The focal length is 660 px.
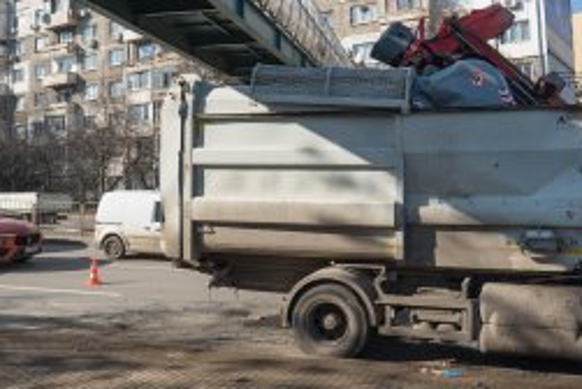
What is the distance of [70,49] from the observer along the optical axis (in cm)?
6186

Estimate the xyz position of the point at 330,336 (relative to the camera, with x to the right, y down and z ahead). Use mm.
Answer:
(499, 1663, 8011)

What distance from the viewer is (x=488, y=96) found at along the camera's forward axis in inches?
286

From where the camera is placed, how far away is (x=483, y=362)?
304 inches

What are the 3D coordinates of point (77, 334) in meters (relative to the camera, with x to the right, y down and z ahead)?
(-2.84, 1.86, 9.55)

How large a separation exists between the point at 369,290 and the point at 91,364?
10.4 feet

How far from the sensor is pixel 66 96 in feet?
207

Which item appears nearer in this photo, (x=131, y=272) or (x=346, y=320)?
(x=346, y=320)

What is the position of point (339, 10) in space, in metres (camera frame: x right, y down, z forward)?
(3.51, -13.08, 45.49)

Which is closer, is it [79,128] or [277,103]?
[277,103]

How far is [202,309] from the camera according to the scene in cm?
1121

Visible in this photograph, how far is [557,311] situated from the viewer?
673cm

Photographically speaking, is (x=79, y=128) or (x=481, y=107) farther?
(x=79, y=128)

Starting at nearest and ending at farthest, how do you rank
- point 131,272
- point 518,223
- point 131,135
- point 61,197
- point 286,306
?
point 518,223 → point 286,306 → point 131,272 → point 61,197 → point 131,135

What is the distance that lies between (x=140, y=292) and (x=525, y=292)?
26.6ft

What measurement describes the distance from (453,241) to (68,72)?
59194 millimetres

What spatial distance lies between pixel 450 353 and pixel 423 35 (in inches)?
164

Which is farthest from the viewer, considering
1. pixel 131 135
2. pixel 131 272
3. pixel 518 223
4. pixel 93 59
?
pixel 93 59

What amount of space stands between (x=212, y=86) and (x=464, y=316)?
156 inches

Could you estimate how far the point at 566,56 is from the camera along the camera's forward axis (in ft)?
146

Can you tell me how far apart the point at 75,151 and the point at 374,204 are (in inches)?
1613

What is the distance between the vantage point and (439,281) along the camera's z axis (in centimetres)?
746

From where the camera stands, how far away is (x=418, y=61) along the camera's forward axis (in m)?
8.54
